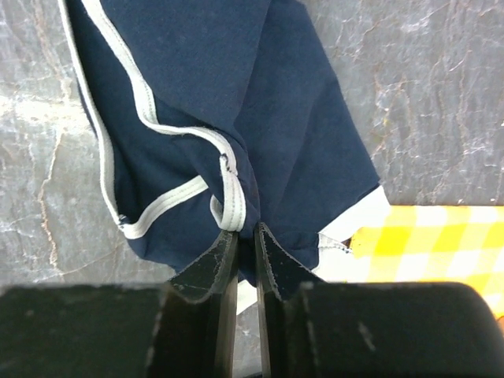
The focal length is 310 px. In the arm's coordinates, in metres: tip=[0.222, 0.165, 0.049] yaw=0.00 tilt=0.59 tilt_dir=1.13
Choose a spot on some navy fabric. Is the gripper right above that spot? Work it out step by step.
Navy fabric: at (233, 67)
Going straight down, the gripper lands at: (246, 232)
Offset right in the image ~ 0.001 m
Offset up in the image ~ 0.075 m
Image right, in the arm's axes = (cos(yaw), sin(yaw)) = (cos(0.00), sin(0.00)) = (1.000, 0.000)
Image up, in the arm's axes = (-sin(yaw), cos(yaw)) = (0.000, 1.000)
Move = offset right * image right + offset up * image up = 0.001 * (1.000, 0.000) + 0.075 * (0.000, 1.000) = (0.001, 0.075) m
New position = tip + move = (0.222, 0.165) + (0.001, 0.075) = (0.223, 0.240) m
Distance to move = sqrt(0.001**2 + 0.075**2) = 0.075 m
Lined up (within 0.02 m)? 0.075 >= 0.02, so no
